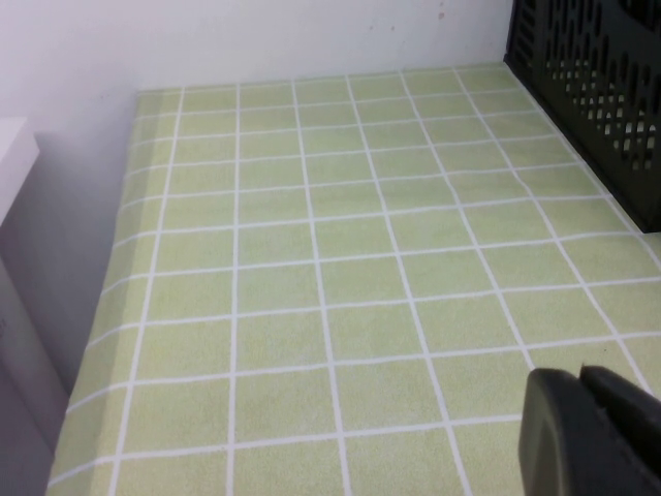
Input: How much farther away does pixel x=524, y=52 sit than pixel x=466, y=458?
Output: About 27.2 cm.
Input: For this image, is pixel x=469, y=69 less than 34 cm away from the camera? Answer yes or no.
Output: no
Input: How much is the distance from pixel x=524, y=52 to pixel x=466, y=458?
Output: Roughly 38.9 cm.
Input: If I drew a straight line from pixel x=421, y=372 to pixel x=469, y=69, how long would it be?
Output: Best guess: 35.7 cm.
Input: Between pixel x=511, y=211 and pixel x=558, y=379, how far is it?
Output: Around 30.8 cm, point to point.
